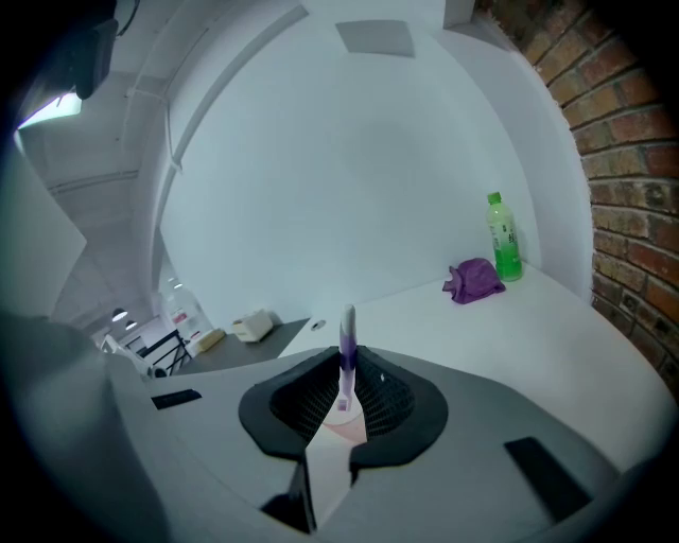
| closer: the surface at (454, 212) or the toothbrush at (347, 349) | the toothbrush at (347, 349) |
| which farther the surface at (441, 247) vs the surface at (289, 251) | the surface at (289, 251) |
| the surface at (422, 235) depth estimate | 430 mm |
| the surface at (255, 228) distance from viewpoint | 618 mm |
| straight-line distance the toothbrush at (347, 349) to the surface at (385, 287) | 445 mm |
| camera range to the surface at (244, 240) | 659 mm |
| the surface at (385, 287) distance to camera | 522 mm |
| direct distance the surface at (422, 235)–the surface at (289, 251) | 474 mm |
